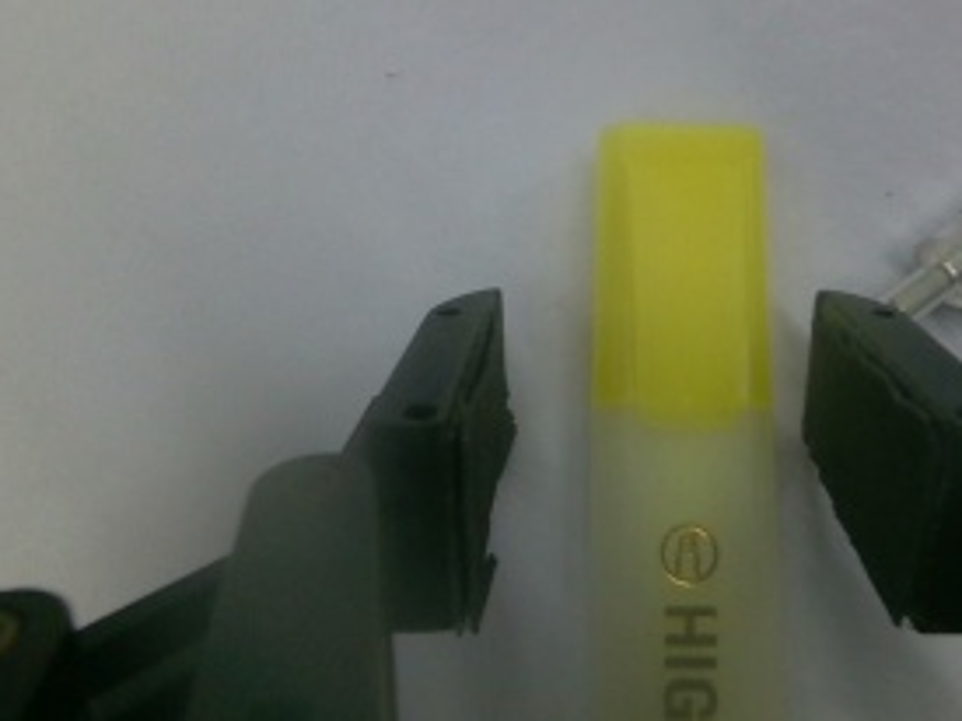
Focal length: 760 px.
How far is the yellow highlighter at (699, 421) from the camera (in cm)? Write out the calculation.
Physical span ≈ 2.2 cm
Endpoints: (596, 426), (768, 419)
Apparent span = sqrt((768 - 596)^2 + (426 - 419)^2) = 172 px
Distance = focal length * physical span / apparent span = 760 * 2.2 / 172 = 9.7 cm
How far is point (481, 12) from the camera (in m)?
0.122
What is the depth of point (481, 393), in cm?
7.9
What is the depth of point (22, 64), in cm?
12.0
